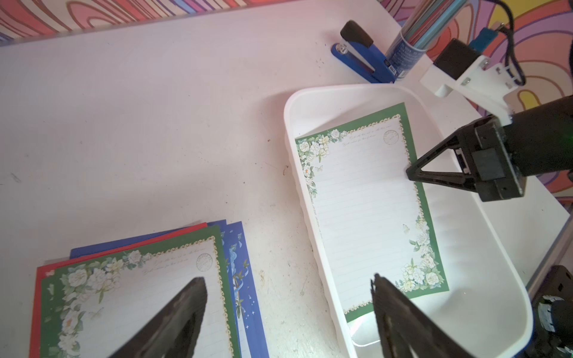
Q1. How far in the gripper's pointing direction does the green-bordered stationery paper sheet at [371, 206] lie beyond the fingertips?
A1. roughly 20.1cm

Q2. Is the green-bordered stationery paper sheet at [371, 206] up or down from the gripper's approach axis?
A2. down

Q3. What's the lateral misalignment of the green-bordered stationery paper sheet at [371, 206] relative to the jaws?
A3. right 13.3cm

